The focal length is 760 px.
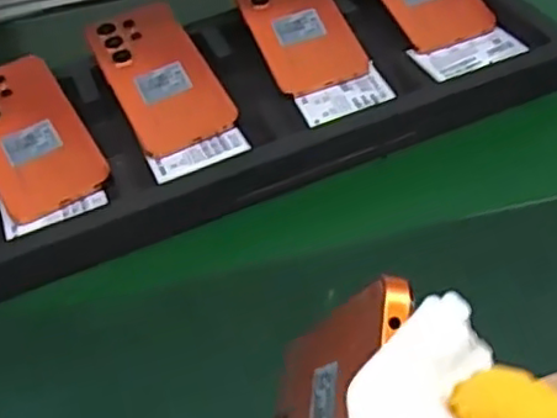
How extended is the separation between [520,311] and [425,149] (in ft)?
0.69

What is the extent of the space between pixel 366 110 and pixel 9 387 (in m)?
0.31

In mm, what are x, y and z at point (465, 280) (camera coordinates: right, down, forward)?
(110, 42, 448)

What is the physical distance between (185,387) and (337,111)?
0.794 feet

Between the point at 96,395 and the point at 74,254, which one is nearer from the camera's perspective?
the point at 96,395

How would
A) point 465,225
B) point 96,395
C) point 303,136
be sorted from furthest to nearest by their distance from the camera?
point 303,136 → point 465,225 → point 96,395

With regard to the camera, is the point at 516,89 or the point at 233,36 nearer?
the point at 516,89

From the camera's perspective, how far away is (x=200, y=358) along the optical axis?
18.23 inches

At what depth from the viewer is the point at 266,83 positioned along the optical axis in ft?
1.97

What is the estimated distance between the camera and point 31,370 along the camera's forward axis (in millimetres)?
463

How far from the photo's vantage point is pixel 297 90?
60.0 centimetres

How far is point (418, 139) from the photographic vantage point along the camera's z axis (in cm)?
58.7

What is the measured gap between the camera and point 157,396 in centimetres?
44.8

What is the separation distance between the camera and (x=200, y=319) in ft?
1.60

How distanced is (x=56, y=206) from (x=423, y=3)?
341 mm

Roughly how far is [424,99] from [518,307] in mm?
208

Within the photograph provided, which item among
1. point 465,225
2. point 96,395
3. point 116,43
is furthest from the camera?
point 116,43

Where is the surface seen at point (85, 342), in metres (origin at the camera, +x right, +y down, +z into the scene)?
(-0.120, 0.083, 0.484)

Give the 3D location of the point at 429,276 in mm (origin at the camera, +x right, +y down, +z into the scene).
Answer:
(90, 40, 455)

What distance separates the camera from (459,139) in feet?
1.97

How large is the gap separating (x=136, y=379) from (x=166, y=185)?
151 mm

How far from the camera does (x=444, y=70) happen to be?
597 millimetres
